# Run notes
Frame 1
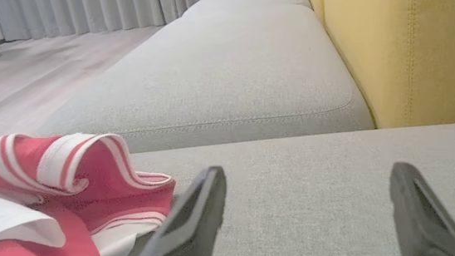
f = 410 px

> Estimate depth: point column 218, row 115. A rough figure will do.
Approximately 65 cm.
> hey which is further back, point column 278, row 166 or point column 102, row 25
Point column 102, row 25 is the farther one.
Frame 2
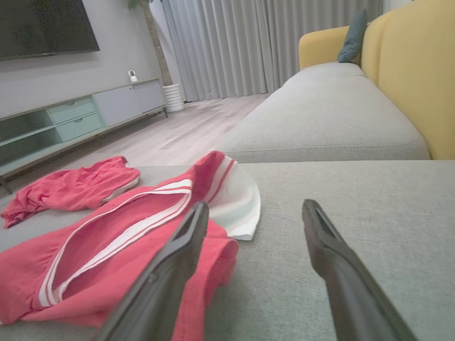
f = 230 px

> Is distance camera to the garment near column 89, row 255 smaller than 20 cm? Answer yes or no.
No
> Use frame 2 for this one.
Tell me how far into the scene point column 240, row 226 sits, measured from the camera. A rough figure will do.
Around 25 cm.
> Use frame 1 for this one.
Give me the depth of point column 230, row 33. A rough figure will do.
Close to 106 cm.
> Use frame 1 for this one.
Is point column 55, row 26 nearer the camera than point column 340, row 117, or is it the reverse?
Point column 340, row 117 is nearer the lens.
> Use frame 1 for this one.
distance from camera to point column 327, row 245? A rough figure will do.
Somewhere near 26 cm.
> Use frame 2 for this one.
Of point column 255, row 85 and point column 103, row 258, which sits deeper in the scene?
Point column 255, row 85, it's more distant.
